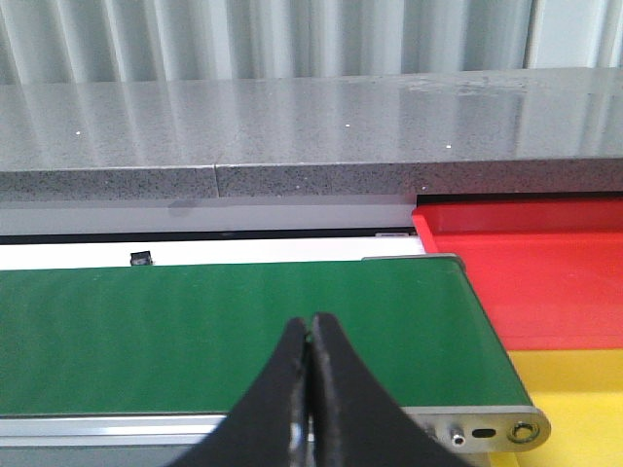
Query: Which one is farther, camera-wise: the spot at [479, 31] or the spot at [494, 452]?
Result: the spot at [479, 31]
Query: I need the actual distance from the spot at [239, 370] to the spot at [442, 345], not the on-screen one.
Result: approx. 0.119m
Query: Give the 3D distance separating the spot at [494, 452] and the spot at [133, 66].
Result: approx. 1.108m
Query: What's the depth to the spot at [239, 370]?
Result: approx. 0.274m
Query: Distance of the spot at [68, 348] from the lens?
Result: approx. 0.298m
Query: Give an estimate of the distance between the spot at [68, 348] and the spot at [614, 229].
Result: approx. 0.543m
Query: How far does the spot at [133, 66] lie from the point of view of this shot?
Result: approx. 1.114m
